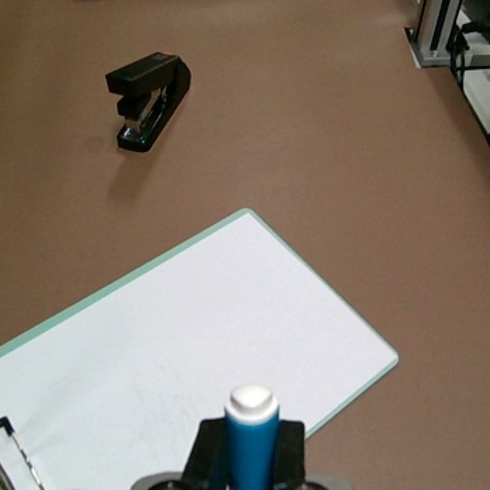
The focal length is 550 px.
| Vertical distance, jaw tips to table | 25.7 cm. |
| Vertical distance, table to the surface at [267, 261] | 0.0 cm. |
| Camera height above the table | 42.4 cm. |
